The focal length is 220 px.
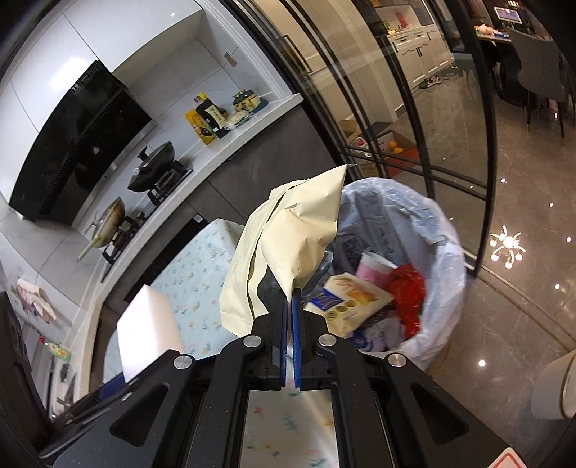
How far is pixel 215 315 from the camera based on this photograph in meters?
0.315

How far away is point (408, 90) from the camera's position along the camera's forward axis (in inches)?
17.36

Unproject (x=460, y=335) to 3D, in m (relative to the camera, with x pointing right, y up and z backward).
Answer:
(0.669, -0.365, -0.627)

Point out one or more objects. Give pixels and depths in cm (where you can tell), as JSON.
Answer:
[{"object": "lined trash bin", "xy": [443, 273], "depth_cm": 17.2}, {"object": "cream wrapper", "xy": [288, 244], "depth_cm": 12.5}, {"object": "glossy floor", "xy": [504, 323]}]

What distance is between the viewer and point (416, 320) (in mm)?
303

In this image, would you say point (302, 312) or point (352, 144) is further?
point (352, 144)

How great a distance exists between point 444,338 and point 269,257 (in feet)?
0.739

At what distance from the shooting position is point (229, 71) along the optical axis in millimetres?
1019

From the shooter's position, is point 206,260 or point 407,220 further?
point 206,260

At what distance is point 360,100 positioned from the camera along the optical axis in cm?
63.0

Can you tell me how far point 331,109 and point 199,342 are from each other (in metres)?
0.988

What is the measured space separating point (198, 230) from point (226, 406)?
3.015 feet

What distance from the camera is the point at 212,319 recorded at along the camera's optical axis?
314mm

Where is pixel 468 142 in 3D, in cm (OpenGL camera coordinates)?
(47.9, 26.7, -40.6)

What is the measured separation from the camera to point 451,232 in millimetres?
183

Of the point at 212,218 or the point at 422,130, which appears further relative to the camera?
the point at 212,218

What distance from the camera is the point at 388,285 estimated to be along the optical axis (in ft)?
1.134

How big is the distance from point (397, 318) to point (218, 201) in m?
0.782
